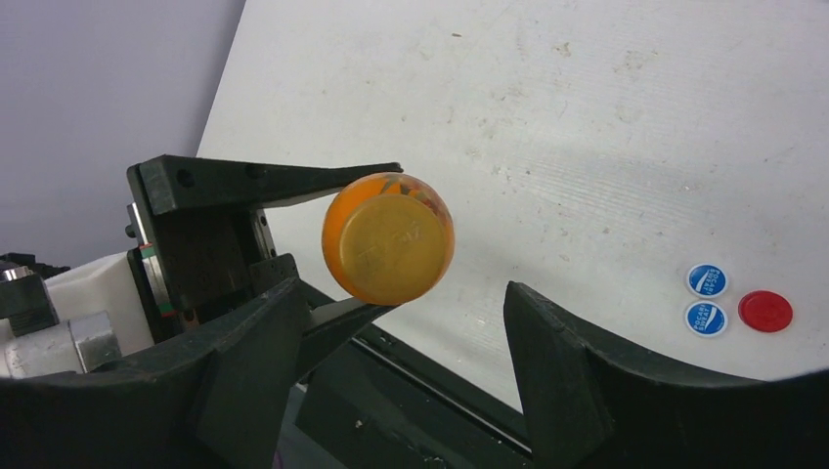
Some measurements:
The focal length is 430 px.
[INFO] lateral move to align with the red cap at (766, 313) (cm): right 28
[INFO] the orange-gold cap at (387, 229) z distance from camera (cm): 15
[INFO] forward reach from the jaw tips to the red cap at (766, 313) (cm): 8
